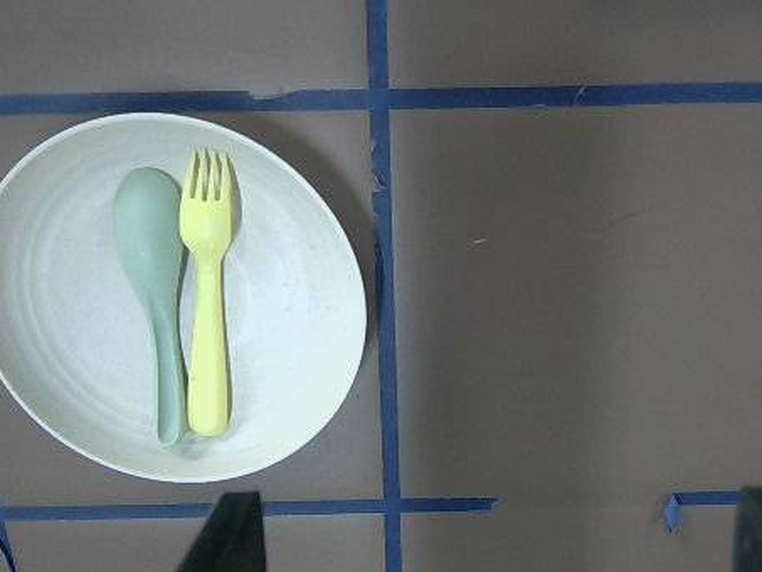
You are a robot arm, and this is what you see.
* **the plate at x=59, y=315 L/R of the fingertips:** left
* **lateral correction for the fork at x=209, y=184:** left
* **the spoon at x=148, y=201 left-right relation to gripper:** left
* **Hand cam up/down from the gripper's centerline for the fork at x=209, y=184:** up
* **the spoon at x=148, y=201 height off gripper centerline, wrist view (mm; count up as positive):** +47
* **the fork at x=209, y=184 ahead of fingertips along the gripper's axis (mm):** 244
